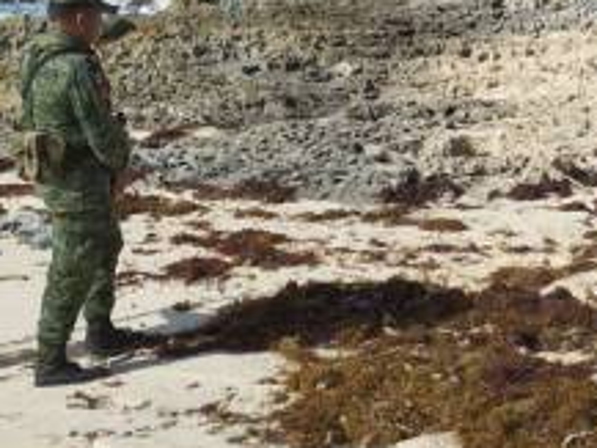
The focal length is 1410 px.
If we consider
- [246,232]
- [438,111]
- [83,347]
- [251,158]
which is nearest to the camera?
[83,347]

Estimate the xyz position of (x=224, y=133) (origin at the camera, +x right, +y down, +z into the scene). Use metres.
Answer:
(-0.88, -1.09, 17.07)

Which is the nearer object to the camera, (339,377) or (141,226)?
(339,377)

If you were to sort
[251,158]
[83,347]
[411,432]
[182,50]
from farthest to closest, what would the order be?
[182,50]
[251,158]
[83,347]
[411,432]

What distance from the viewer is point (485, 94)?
18.8 m

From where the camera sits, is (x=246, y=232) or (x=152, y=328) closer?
(x=152, y=328)

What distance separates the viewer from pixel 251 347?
837 centimetres

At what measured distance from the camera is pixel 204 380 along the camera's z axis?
25.6ft

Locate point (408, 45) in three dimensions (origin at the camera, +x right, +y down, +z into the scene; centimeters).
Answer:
(190, -309, 2429)

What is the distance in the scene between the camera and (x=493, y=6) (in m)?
30.5

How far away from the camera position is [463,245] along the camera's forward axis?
10.7 m

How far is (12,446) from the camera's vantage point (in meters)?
6.83

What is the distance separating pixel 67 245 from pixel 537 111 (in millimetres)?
9984

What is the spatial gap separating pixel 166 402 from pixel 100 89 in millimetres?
1699

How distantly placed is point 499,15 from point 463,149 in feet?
50.1

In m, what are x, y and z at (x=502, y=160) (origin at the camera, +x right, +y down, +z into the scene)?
(2.01, -0.62, 13.82)

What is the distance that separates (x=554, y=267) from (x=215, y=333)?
8.45 feet

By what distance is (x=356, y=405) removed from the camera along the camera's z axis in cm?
712

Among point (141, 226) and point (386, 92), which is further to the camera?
point (386, 92)

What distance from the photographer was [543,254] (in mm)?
10346

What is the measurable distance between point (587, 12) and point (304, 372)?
21.1m

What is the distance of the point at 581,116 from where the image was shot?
52.6 feet

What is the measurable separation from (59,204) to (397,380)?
207cm
